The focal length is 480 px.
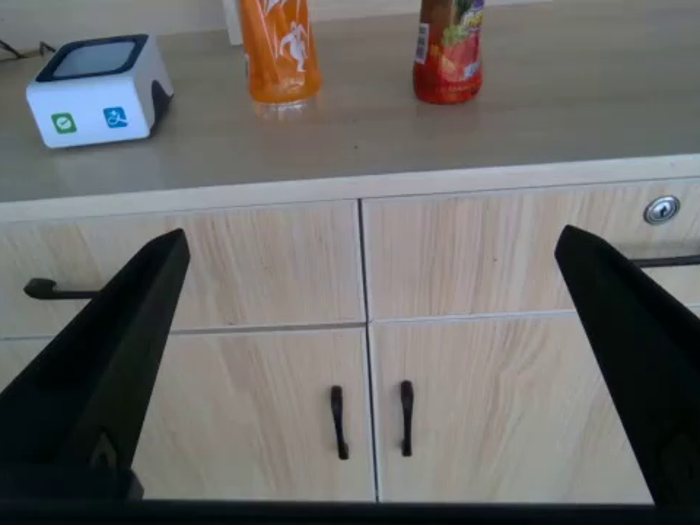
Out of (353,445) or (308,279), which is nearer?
(308,279)

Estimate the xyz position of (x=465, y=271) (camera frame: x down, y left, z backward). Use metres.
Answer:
(0.007, -0.083, -0.346)

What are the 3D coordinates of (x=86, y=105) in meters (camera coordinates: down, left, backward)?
(-0.113, 0.190, -0.340)

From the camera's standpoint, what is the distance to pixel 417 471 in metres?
0.562

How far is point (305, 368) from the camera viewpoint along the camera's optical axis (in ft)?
1.374

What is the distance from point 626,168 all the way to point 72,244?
1.170 ft

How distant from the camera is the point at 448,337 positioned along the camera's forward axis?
39.7cm

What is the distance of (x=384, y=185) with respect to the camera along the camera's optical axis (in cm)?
29.7

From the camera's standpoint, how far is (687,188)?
0.988 feet

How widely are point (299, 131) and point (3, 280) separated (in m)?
0.238

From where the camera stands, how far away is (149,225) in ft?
1.008

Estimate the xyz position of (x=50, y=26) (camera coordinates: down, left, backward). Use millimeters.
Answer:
(-344, 437, -685)

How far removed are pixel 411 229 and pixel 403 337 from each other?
114 mm

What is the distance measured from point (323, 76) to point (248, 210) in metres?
0.188

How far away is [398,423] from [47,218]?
36.3cm

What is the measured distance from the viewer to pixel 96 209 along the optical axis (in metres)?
0.299

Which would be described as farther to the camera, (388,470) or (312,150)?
(388,470)

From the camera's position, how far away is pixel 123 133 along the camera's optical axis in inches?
13.88

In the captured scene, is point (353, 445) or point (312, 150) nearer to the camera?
point (312, 150)

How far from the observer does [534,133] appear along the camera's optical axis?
0.323m

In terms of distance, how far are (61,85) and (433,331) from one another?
333mm
